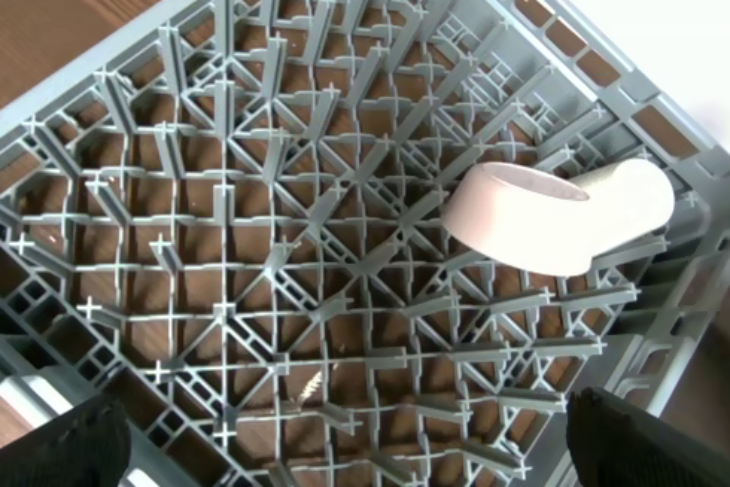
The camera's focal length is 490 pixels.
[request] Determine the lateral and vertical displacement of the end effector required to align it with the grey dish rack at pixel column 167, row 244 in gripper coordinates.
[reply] left: 12.8 centimeters, then down: 8.3 centimeters
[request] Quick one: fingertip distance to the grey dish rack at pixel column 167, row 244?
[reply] 29.1 centimeters
